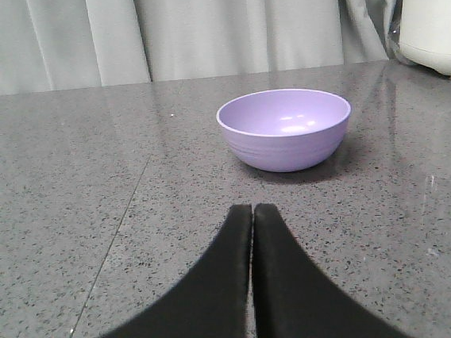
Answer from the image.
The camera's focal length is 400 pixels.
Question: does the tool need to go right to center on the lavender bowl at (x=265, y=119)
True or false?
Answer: true

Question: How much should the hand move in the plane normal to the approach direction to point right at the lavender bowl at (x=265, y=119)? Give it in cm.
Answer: Shift 1.7cm to the right and 7.3cm down.

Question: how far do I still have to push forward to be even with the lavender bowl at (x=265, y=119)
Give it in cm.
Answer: Around 32.3cm to go.

